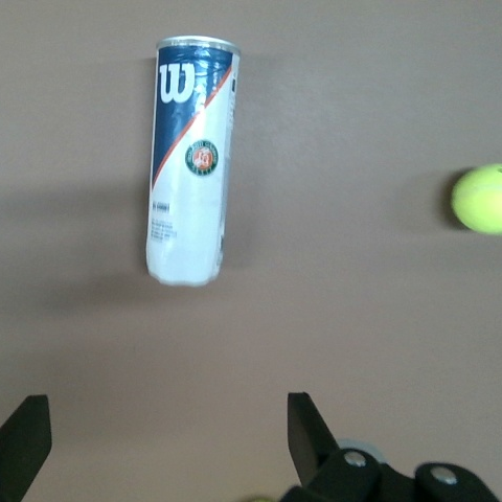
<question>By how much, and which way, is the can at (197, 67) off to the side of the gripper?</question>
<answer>Estimate: 0.013 meters to the right.</answer>
